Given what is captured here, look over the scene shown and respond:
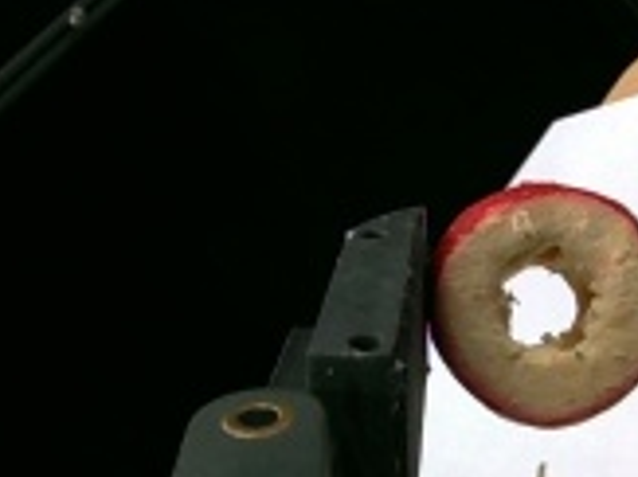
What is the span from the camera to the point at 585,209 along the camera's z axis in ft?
0.270

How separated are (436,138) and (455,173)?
0.064 m

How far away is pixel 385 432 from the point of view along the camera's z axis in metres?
0.071

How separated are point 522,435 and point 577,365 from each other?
0.302 meters

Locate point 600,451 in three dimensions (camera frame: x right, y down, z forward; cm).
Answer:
(10.8, 8.2, 31.3)

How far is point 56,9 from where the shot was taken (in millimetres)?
1167

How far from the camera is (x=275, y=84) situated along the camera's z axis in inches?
49.61

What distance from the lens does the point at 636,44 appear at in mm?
1325

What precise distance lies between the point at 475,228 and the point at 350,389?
23mm

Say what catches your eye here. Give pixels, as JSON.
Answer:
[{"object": "red ring-shaped fruit slice", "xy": [546, 303]}]

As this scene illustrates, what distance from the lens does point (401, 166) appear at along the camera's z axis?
131.8 cm

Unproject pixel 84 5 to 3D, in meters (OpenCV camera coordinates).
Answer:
(-0.295, -0.302, 1.165)

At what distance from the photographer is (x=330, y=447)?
0.068m

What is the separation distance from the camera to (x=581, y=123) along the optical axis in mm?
576
